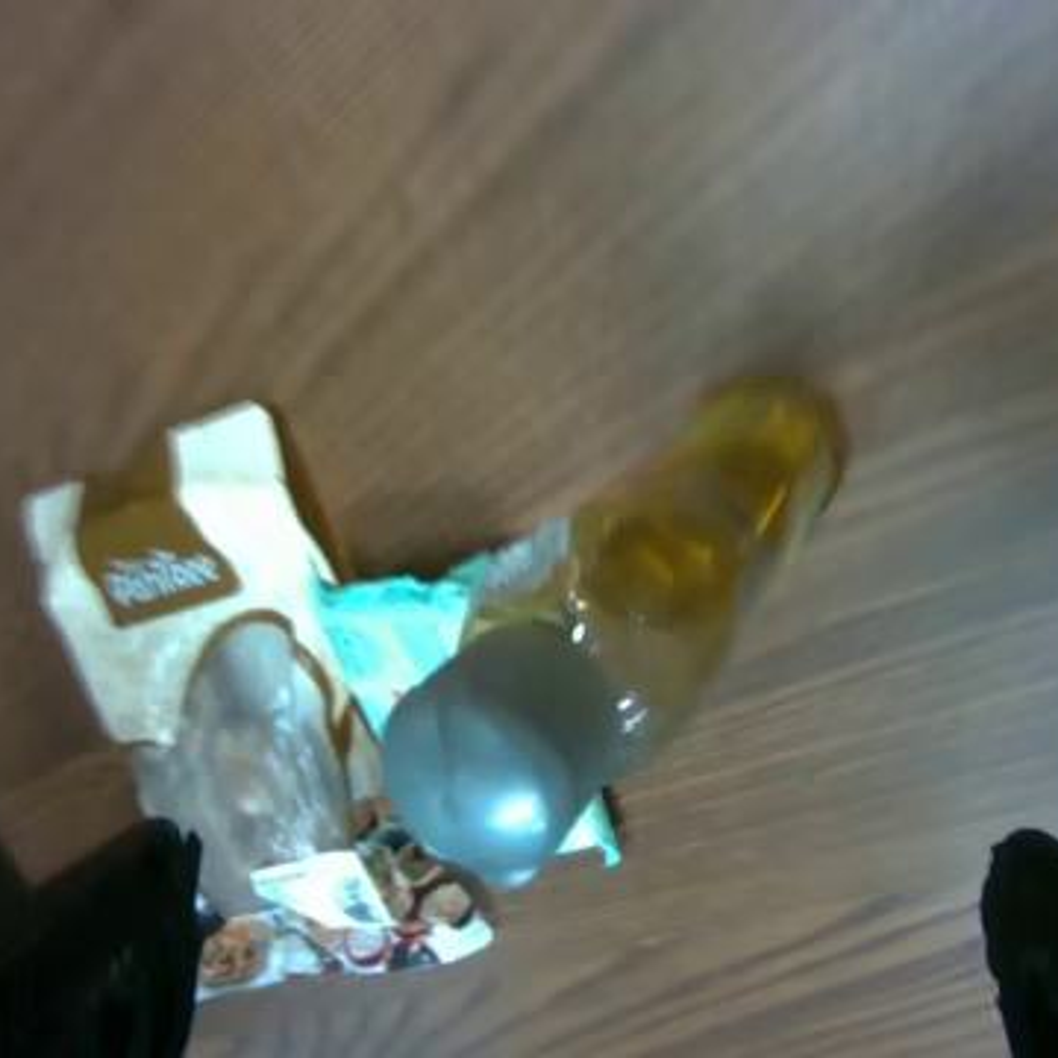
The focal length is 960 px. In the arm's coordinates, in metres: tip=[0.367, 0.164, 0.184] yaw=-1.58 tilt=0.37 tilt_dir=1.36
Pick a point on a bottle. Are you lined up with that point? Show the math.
Bottle: at (615, 598)
Spot straight below the gripper: (869, 431)
Offset right in the image ≈ -0.022 m
Offset up in the image ≈ 0.003 m
Image right, in the arm's axes = (cos(yaw), sin(yaw)) = (cos(-1.58), sin(-1.58)) = (-0.009, -1.000)
Image up, in the arm's axes = (-sin(yaw), cos(yaw)) = (1.000, -0.009)
Move = offset right × image right + offset up × image up = -0.022 × (-0.009, -1.000) + 0.003 × (1.000, -0.009) = (0.003, 0.022) m
Target = tip + move = (0.367, 0.164) + (0.003, 0.022) = (0.370, 0.186) m
Length of the move = √(0.003² + 0.022²) = 0.022 m
Lined up (within 0.02 m)? 0.022 ≥ 0.02, so no
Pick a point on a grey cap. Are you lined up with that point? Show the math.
Grey cap: at (504, 724)
Spot straight below the gripper: (869, 431)
Offset right in the image ≈ -0.026 m
Offset up in the image ≈ -0.004 m
Image right, in the arm's axes = (cos(yaw), sin(yaw)) = (cos(-1.58), sin(-1.58)) = (-0.009, -1.000)
Image up, in the arm's axes = (-sin(yaw), cos(yaw)) = (1.000, -0.009)
Move = offset right × image right + offset up × image up = -0.026 × (-0.009, -1.000) + (-0.004) × (1.000, -0.009) = (-0.004, 0.026) m
Target = tip + move = (0.367, 0.164) + (-0.004, 0.026) = (0.363, 0.190) m
Length of the move = √((-0.004)² + 0.026²) = 0.026 m
Lined up (within 0.02 m)? 0.026 ≥ 0.02, so no
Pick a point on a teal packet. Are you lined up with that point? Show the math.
Teal packet: at (395, 618)
Spot straight below the gripper: (869, 431)
Offset right in the image ≈ -0.135 m
Offset up in the image ≈ -0.066 m
Image right, in the arm's axes = (cos(yaw), sin(yaw)) = (cos(-1.58), sin(-1.58)) = (-0.009, -1.000)
Image up, in the arm's axes = (-sin(yaw), cos(yaw)) = (1.000, -0.009)
Move = offset right × image right + offset up × image up = -0.135 × (-0.009, -1.000) + (-0.066) × (1.000, -0.009) = (-0.065, 0.136) m
Target = tip + move = (0.367, 0.164) + (-0.065, 0.136) = (0.302, 0.300) m
Length of the move = √((-0.065)² + 0.136²) = 0.151 m
Lined up (within 0.02 m)? 0.151 ≥ 0.02, so no
